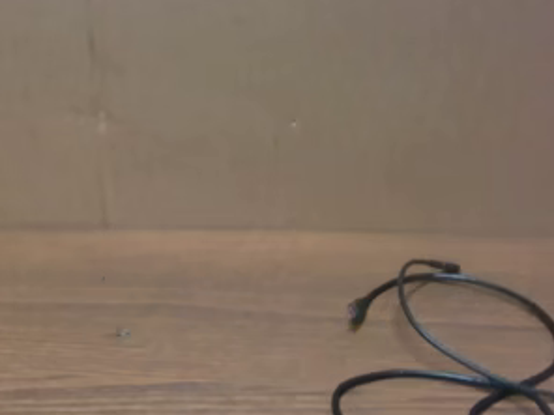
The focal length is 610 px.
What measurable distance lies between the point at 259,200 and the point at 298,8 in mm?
187

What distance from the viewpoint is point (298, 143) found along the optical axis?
61.0 cm

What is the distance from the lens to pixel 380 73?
1.931ft

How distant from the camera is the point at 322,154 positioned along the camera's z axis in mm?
613

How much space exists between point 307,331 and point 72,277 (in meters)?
0.221

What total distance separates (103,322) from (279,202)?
0.237 metres

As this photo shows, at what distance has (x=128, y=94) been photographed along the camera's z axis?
58.9 centimetres

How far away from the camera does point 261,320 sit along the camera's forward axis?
1.560 feet

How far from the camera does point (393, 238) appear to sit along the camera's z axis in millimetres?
627

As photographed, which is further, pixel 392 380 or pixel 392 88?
pixel 392 88

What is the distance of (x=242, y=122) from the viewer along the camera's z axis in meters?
0.601

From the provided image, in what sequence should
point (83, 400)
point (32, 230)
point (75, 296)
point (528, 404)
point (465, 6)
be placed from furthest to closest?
point (32, 230)
point (465, 6)
point (75, 296)
point (528, 404)
point (83, 400)

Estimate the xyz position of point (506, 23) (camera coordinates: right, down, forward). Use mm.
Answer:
(194, -158, 576)

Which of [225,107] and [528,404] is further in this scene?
[225,107]

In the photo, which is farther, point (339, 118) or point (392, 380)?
point (339, 118)

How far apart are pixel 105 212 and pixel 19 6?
220mm

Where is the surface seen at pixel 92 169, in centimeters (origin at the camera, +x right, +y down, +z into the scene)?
(-19.2, -4.0, 61.4)

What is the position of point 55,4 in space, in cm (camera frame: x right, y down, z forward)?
(-21.0, -19.3, 55.8)

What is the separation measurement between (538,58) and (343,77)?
0.166 m

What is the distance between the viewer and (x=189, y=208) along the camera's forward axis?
0.630m

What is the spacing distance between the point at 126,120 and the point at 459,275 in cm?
34.1

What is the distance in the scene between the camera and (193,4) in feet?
1.847

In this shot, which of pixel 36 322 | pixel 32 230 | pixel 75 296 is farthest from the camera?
pixel 32 230
